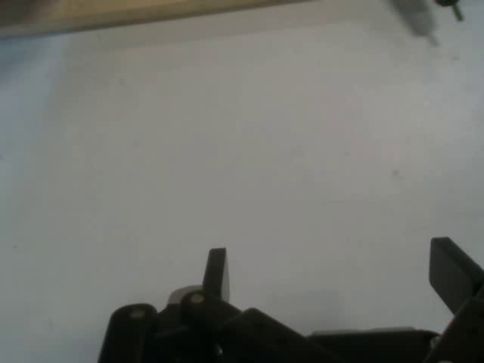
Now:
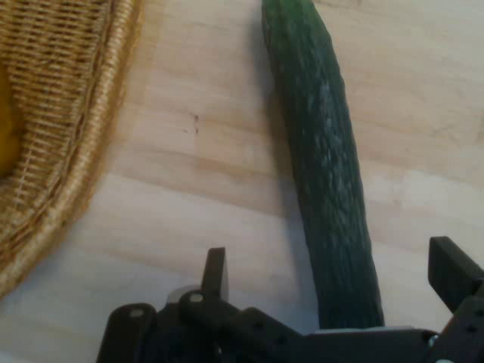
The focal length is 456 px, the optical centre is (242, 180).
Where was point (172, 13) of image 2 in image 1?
out of view
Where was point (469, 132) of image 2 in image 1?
out of view
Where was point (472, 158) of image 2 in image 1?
out of view
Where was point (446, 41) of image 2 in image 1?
out of view
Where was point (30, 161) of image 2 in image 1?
out of view
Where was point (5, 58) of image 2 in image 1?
out of view
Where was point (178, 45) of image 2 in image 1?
out of view
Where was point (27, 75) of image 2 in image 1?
out of view
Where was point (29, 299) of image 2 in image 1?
out of view
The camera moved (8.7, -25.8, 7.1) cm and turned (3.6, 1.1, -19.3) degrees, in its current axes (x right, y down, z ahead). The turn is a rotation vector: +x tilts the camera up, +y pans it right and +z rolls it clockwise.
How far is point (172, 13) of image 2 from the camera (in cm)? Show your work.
Same point in image 1: out of view, so can't triangulate
Depth ≈ 30.5 cm
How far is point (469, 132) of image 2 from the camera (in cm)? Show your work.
Same point in image 1: out of view, so can't triangulate
Depth ≈ 28.1 cm
